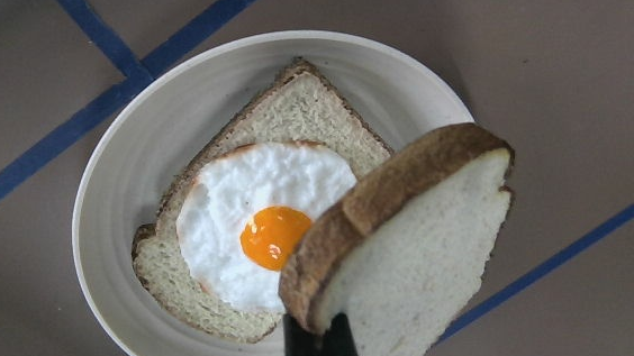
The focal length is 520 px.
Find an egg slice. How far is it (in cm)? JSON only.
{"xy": [253, 201], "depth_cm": 23.3}
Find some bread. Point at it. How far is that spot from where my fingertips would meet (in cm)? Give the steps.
Where the fingertips would meet: at (315, 345), depth ≈ 16.0 cm
Bread: at (395, 257), depth ≈ 15.4 cm
Forward = object depth - fingertip depth = 15.4 - 16.0 = -0.6 cm
Right of the fingertips ≈ 2.3 cm
Down from the fingertips ≈ -2.8 cm
Straight-line distance = sqrt(forward^2 + right^2 + down^2) = sqrt((-0.6)^2 + 2.3^2 + (-2.8)^2) = 3.7 cm
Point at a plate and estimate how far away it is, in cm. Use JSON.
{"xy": [402, 100], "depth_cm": 24.2}
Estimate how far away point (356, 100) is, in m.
0.249
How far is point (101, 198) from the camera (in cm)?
22.9
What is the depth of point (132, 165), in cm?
23.3
